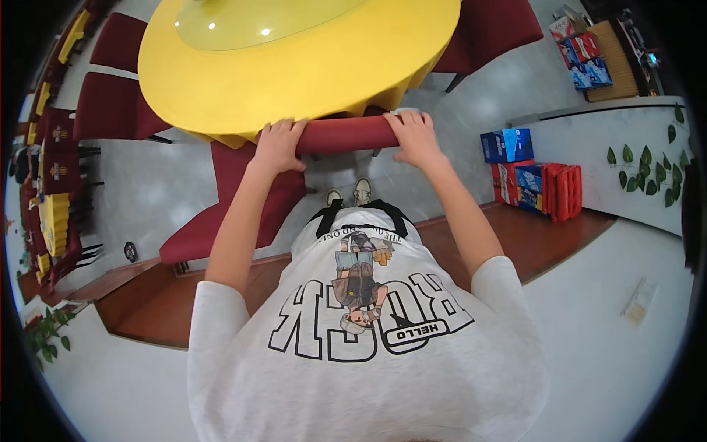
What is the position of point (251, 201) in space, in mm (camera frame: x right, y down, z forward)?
(-174, -27, 353)

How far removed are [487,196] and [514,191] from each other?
29.3 cm

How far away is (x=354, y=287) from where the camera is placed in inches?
10.73

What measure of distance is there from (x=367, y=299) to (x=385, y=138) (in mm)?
377

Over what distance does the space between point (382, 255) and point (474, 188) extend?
1499mm

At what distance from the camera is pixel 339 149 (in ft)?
1.620

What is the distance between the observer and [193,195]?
1.346 m

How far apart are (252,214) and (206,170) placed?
135.7 centimetres

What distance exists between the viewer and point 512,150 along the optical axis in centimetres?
117.7

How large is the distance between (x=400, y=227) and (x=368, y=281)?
25.3 centimetres

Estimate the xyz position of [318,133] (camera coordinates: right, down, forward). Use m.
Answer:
(-0.080, -0.182, 0.465)

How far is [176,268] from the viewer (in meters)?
1.453

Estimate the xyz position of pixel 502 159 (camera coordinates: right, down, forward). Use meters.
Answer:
(0.998, -0.390, 1.271)

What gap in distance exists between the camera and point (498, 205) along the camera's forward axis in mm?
1423

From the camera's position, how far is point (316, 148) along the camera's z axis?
0.478m

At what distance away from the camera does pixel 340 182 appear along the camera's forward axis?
1.438m

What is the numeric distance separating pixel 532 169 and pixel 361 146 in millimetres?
1161

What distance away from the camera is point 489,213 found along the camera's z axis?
1.424 m
